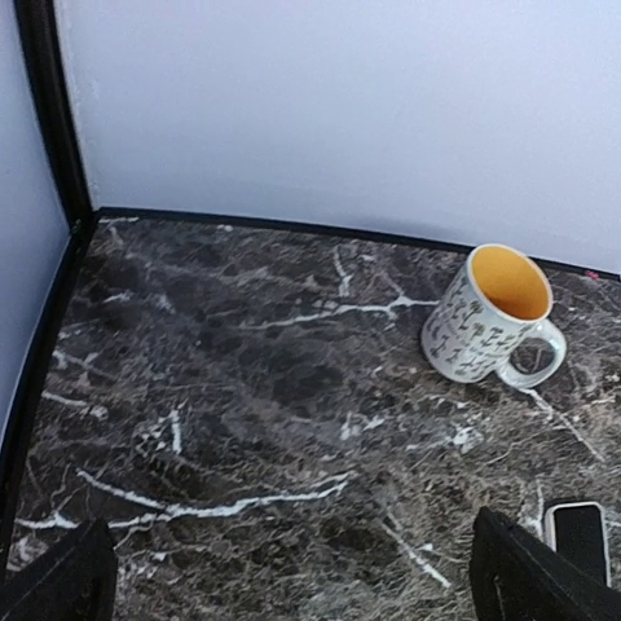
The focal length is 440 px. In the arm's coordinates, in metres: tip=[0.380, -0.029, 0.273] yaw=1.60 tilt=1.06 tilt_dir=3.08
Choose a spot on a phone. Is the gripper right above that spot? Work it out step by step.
Phone: pixel (575, 524)
Going straight down, the gripper lands at: (242, 578)
Gap right in the image ≈ 0.319 m
Gap up in the image ≈ 0.017 m
Image right, in the arm's axes = (cos(yaw), sin(yaw)) = (cos(1.60), sin(1.60)) = (-0.029, 1.000)
Image up, in the arm's axes = (-sin(yaw), cos(yaw)) = (-1.000, -0.029)
Move = gap right × image right + gap up × image up = 0.319 × (-0.029, 1.000) + 0.017 × (-1.000, -0.029) = (-0.026, 0.319) m
Target = tip + move = (0.380, -0.029) + (-0.026, 0.319) = (0.354, 0.290) m
Distance to move = √((-0.026)² + 0.319²) = 0.320 m
Lined up (within 0.02 m)? 0.320 ≥ 0.02, so no
